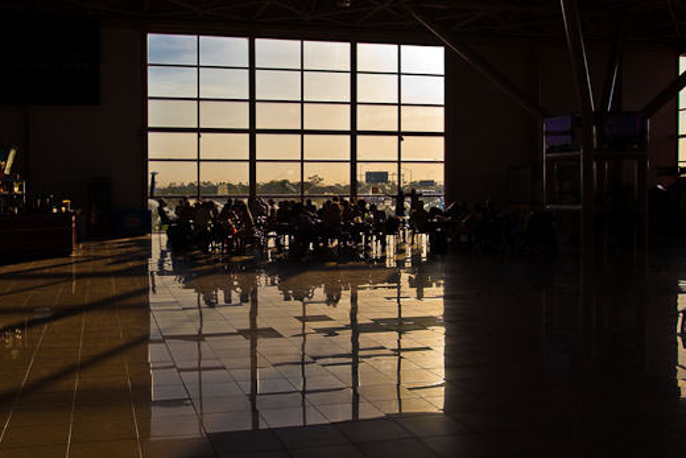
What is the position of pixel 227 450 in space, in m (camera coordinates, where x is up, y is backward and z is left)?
(-1.10, -3.83, 0.57)

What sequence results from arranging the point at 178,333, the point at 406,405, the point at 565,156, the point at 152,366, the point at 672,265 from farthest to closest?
the point at 565,156, the point at 672,265, the point at 178,333, the point at 152,366, the point at 406,405

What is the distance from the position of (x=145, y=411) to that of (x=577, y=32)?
14.0 meters

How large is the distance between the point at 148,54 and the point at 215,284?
15.3m

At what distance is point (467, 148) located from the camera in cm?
2657

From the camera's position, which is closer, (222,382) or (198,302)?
(222,382)

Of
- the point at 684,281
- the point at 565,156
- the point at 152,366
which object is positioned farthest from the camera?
the point at 565,156

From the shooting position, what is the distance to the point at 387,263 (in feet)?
46.0

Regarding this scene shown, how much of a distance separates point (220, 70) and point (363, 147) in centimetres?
534

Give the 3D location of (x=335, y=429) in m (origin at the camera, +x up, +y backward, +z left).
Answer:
(-1.08, -4.17, 0.04)

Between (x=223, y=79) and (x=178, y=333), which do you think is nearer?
(x=178, y=333)

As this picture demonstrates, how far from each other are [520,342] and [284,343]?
2.01 metres

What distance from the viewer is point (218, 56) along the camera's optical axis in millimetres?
24608

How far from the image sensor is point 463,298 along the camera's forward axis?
30.3ft

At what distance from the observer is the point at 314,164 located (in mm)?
25525

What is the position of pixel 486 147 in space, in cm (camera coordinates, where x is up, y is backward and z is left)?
(286, -2679, -501)

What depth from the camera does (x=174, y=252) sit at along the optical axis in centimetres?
1649

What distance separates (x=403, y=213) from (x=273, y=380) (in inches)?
716

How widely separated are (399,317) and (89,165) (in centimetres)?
1802

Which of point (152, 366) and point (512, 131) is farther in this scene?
point (512, 131)

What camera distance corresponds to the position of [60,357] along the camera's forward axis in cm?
602

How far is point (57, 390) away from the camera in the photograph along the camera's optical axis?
502 centimetres

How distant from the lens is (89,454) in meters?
3.76
